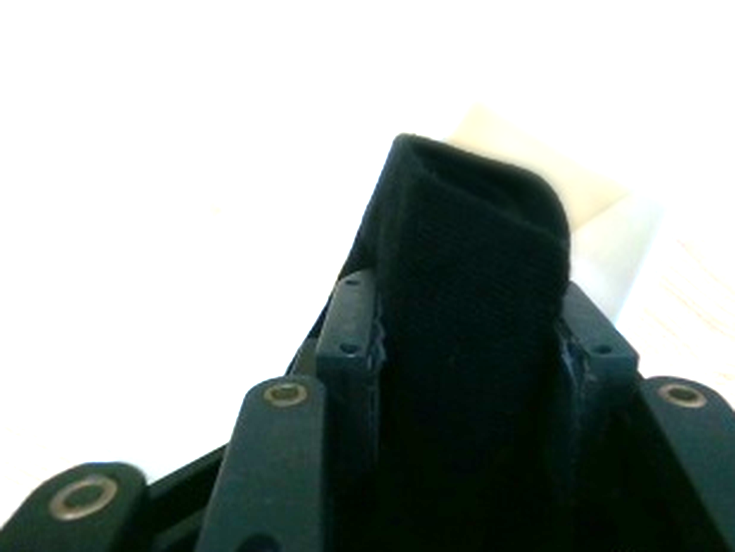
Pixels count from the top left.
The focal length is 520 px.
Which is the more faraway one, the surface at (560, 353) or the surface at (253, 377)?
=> The surface at (253, 377).
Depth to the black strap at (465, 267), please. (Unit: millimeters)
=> 80 millimetres.
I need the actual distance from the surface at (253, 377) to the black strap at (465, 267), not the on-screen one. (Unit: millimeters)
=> 114 millimetres.
